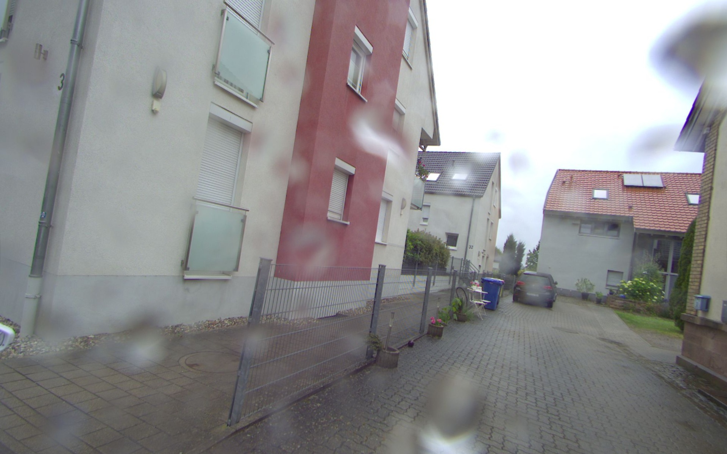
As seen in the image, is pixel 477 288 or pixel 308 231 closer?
pixel 308 231

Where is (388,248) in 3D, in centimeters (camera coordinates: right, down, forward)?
(76, 36, 1220)

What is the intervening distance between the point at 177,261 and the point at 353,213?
14.1 feet

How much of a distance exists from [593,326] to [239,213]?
13451 millimetres

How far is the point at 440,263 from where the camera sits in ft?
60.3

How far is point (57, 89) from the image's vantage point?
441cm

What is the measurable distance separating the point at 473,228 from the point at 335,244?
1849 centimetres

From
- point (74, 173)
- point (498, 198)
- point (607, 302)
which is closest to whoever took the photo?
point (74, 173)

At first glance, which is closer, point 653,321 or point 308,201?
point 308,201

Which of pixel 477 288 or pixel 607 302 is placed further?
pixel 607 302

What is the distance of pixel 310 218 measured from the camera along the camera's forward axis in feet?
24.0

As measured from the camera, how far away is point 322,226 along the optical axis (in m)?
7.70

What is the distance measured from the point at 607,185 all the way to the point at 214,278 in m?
30.8

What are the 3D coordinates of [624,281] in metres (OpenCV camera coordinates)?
(17.25, 2.83, 24.88)

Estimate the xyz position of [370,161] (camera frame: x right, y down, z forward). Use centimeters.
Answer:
(12, -181, 926)

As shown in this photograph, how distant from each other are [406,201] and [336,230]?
5.37 metres

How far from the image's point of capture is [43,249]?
4.14 m

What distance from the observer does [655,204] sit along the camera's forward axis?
2510 cm

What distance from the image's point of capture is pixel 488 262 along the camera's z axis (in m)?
31.1

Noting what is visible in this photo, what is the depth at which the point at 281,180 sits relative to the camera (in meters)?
7.20

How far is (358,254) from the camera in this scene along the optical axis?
366 inches

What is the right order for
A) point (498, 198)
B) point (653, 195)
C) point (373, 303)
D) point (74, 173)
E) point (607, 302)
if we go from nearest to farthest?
point (74, 173)
point (373, 303)
point (607, 302)
point (653, 195)
point (498, 198)

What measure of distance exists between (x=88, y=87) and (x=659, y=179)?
112ft
